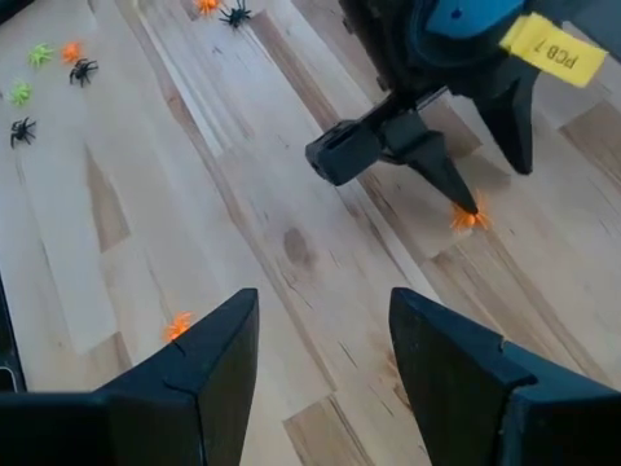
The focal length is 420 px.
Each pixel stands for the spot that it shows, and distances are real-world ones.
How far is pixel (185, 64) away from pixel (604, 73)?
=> Pixel (185, 64) and pixel (604, 73) are 34.2 centimeters apart.
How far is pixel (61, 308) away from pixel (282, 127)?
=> Pixel (61, 308) and pixel (282, 127) are 24.2 centimeters apart.
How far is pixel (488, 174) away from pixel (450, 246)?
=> Pixel (488, 174) and pixel (450, 246) are 5.9 centimeters apart.
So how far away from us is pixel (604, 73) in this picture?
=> From the lens, pixel (604, 73) is about 30.2 centimeters away.
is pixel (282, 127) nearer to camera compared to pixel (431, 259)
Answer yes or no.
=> no
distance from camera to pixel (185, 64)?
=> Pixel (185, 64) has a depth from the camera of 39.4 centimeters.
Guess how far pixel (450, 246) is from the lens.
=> In camera coordinates, pixel (450, 246) has a depth of 29.0 centimeters.
